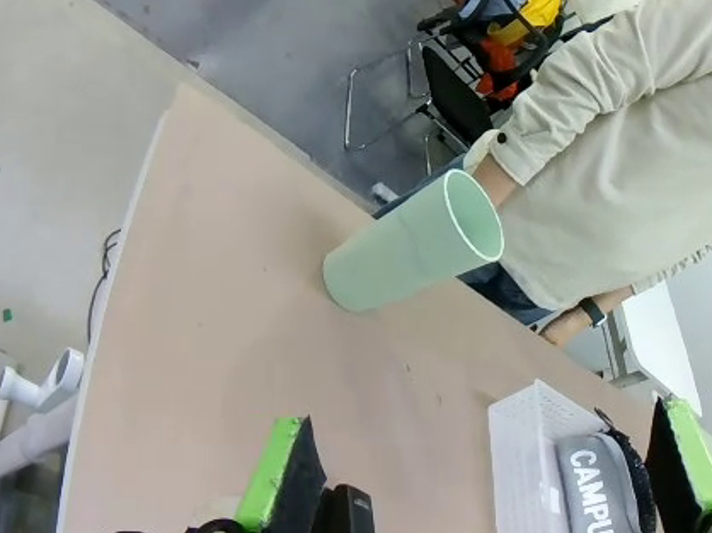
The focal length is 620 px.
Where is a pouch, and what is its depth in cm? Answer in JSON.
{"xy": [605, 501], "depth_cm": 77.6}
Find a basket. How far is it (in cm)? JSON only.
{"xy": [525, 458], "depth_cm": 65.0}
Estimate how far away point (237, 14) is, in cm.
217.1
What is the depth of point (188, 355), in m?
0.42
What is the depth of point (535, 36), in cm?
260.2
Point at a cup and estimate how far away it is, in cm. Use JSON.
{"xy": [409, 259], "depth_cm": 53.0}
